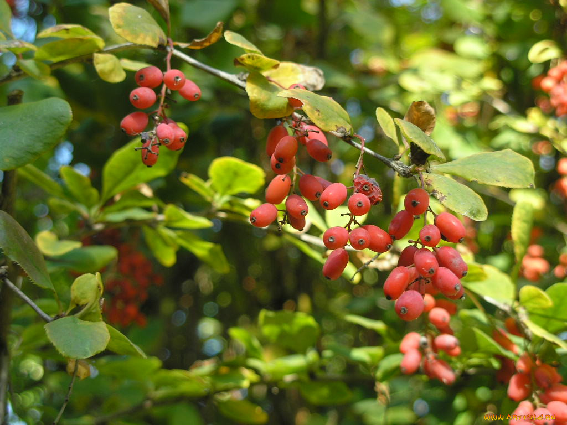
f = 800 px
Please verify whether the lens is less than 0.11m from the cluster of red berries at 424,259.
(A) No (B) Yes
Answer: A
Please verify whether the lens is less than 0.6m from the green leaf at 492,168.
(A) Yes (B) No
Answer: A
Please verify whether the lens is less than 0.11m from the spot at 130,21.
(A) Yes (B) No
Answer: B
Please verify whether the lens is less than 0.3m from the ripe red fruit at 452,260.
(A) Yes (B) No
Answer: A
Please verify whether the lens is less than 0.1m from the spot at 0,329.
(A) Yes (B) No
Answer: B
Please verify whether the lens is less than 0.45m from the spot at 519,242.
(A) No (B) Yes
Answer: B
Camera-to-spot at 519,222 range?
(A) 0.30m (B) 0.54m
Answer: A
